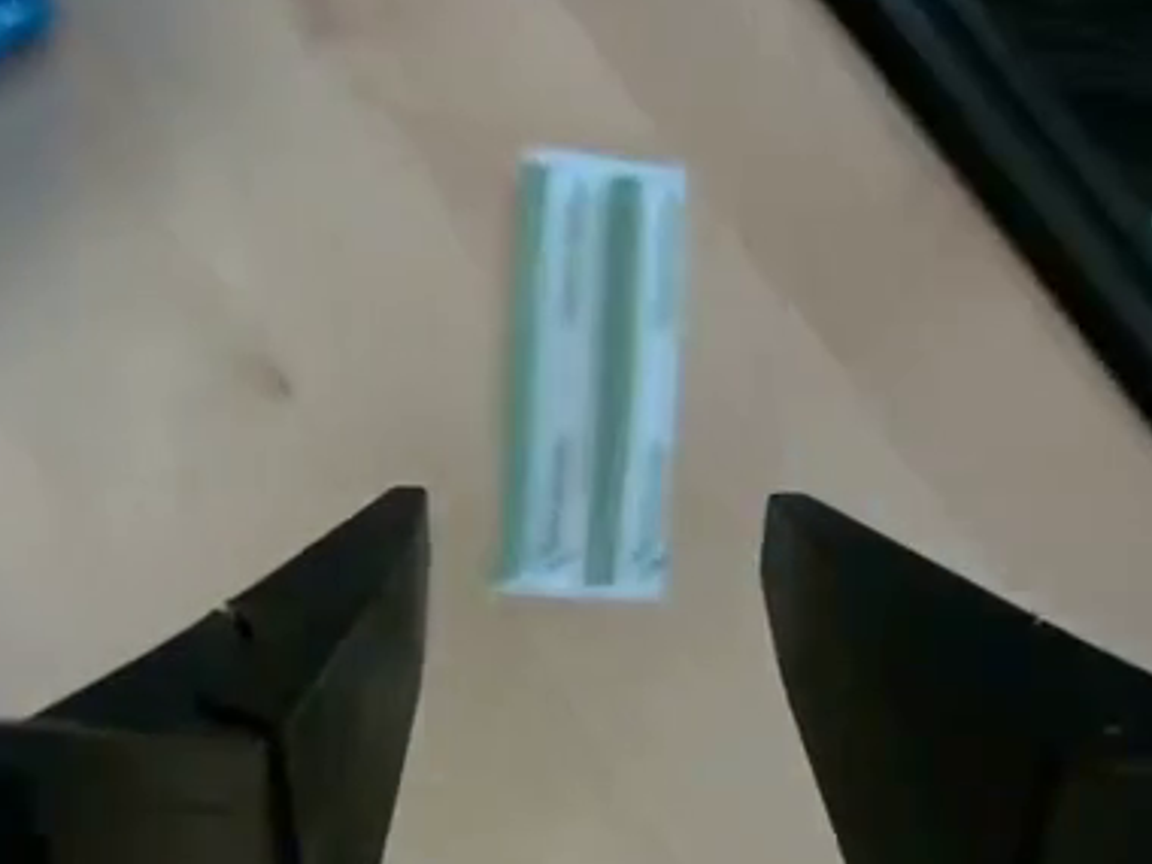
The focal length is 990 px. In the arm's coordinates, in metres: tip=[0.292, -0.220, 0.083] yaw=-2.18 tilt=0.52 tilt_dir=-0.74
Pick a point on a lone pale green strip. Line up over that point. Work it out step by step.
Lone pale green strip: at (592, 377)
Spot straight below the gripper: (519, 539)
Error right in the image ≈ 0.016 m
Error up in the image ≈ 0.036 m
Image right, in the arm's axes = (cos(yaw), sin(yaw)) = (cos(-2.18), sin(-2.18)) = (-0.572, -0.820)
Image up, in the arm's axes = (-sin(yaw), cos(yaw)) = (0.820, -0.572)
Move = error right * image right + error up * image up = 0.016 * (-0.572, -0.820) + 0.036 * (0.820, -0.572) = (0.020, -0.034) m
Goal = tip + move = (0.292, -0.220) + (0.020, -0.034) = (0.312, -0.254) m
Distance to move = sqrt(0.020^2 + (-0.034)^2) = 0.039 m
Lined up before the move (within 0.02 m)? 0.039 >= 0.02, so no
